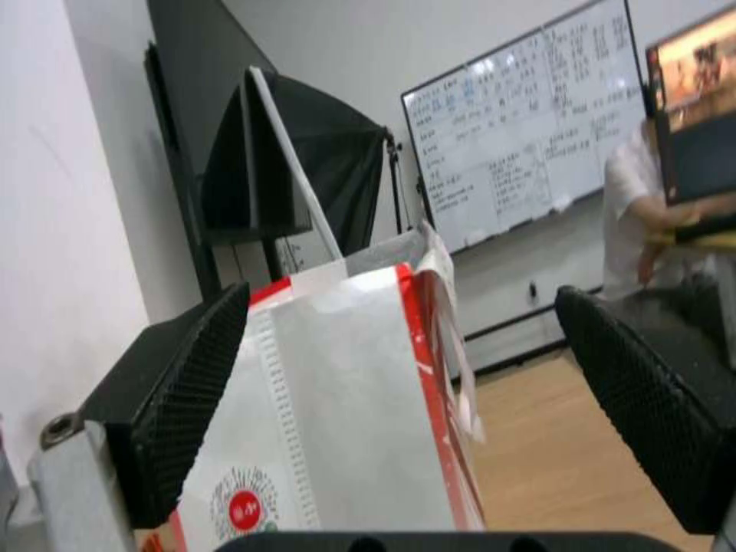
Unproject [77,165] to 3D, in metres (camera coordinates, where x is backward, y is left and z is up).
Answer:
(-0.820, 0.652, 0.187)

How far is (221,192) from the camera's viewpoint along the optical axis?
0.926 m

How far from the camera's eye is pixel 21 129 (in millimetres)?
815

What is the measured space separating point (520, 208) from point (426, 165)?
0.652 metres

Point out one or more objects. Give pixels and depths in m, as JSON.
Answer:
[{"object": "bag", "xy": [345, 428], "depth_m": 0.219}]

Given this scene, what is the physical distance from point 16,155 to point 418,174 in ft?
6.868

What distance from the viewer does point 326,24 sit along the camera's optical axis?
8.607 ft

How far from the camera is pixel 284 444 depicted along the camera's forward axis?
0.773 ft

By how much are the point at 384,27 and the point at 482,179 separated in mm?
1051

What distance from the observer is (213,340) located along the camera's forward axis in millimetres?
94

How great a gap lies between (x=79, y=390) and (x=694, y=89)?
163.0 centimetres

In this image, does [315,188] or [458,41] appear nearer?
[315,188]

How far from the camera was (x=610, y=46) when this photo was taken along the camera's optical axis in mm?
2280

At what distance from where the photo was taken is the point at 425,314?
0.206m

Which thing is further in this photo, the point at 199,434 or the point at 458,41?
the point at 458,41

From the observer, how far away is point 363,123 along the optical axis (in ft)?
4.576

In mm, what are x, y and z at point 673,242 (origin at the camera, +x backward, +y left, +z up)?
(-1137, -937, 79)
